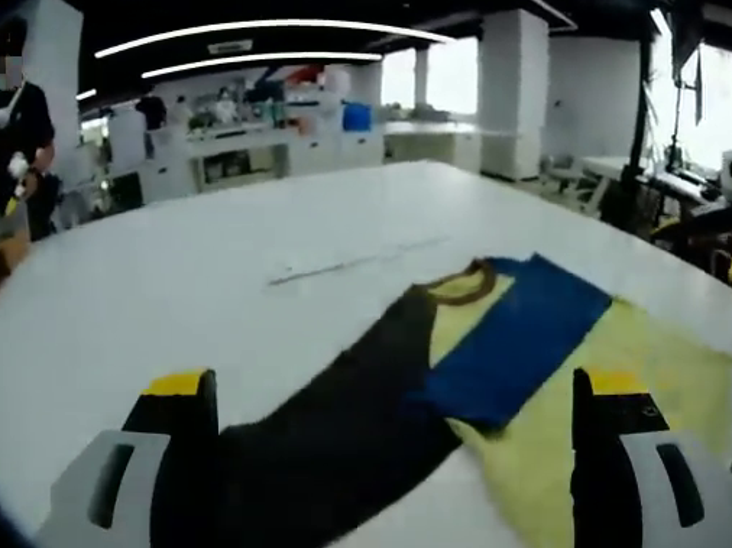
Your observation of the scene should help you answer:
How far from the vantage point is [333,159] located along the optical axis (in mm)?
2297

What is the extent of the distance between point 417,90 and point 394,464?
21.560 ft

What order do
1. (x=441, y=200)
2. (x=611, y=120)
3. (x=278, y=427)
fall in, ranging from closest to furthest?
(x=278, y=427) → (x=441, y=200) → (x=611, y=120)

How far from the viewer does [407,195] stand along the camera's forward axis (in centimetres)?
75.1

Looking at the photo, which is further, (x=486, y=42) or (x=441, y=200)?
(x=486, y=42)

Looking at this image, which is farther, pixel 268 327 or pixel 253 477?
pixel 268 327

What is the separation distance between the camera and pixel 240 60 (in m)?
4.767

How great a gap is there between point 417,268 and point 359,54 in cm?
692.2

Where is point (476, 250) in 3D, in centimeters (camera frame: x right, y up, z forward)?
(18.4, 3.7, 48.8)

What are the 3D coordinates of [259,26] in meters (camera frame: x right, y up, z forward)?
(-2.054, 4.311, 3.915)

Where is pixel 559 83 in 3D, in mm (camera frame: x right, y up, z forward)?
(2967, 2920, 3367)

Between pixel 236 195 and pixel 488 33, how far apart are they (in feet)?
14.934

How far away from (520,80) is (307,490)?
4.492 metres

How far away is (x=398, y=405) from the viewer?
244 mm

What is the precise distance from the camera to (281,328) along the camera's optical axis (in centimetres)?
34.0

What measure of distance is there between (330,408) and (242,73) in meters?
6.871

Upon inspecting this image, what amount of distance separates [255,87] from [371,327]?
6544mm

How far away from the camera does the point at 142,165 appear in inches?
63.97

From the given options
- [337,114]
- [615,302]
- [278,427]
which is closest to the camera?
[278,427]

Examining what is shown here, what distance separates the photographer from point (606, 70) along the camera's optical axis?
259.7cm

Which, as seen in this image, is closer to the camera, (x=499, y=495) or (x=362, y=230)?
(x=499, y=495)

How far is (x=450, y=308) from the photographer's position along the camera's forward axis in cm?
35.4

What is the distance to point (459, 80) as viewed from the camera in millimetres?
4483
